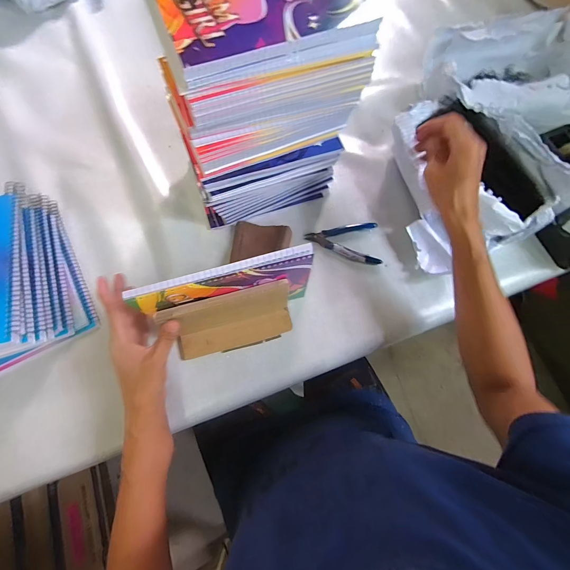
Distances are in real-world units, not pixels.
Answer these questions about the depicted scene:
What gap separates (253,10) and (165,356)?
1.180ft

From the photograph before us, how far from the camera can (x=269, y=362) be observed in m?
0.437

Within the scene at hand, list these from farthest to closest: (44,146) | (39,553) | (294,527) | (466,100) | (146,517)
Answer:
(39,553)
(44,146)
(466,100)
(146,517)
(294,527)

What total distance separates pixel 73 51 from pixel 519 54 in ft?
2.953

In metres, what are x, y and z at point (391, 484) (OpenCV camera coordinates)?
(0.092, 0.172, 0.260)

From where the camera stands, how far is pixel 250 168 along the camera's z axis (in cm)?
39.9

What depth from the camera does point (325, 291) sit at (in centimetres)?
46.1

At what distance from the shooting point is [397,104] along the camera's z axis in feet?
1.868

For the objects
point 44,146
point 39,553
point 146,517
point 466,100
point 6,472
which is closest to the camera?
point 146,517

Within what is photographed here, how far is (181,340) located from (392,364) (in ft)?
3.532

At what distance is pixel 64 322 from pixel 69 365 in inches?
2.33

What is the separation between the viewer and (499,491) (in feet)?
0.736

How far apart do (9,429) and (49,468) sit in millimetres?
78

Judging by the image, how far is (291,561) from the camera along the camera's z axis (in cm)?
22.7

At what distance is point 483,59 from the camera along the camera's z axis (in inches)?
24.10

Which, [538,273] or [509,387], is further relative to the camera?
[538,273]

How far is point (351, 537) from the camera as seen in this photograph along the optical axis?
22.7cm

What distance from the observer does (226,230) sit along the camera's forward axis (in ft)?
1.614

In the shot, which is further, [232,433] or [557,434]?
[232,433]

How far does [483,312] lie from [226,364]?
33.5 cm

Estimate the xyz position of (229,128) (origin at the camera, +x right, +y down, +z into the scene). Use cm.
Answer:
(-6.0, -16.9, 32.7)

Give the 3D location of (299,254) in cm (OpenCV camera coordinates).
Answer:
(1.5, -3.3, 32.1)

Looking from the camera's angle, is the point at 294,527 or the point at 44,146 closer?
the point at 294,527
